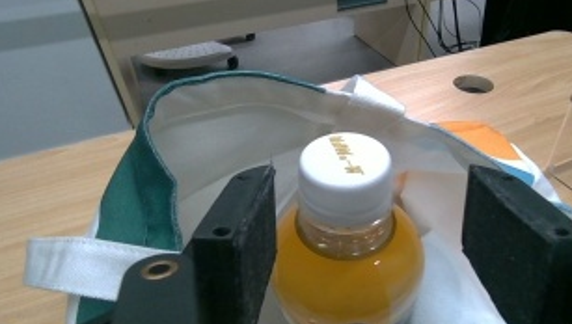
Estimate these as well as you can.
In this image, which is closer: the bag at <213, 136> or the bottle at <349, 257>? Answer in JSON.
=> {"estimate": "bottle"}
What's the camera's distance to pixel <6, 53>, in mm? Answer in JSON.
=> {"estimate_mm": 1237}
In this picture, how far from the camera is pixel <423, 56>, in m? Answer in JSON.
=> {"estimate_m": 1.758}
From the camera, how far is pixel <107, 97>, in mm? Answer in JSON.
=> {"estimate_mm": 1397}
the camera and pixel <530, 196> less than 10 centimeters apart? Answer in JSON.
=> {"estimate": true}
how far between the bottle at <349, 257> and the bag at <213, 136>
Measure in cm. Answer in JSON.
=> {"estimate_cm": 9.5}
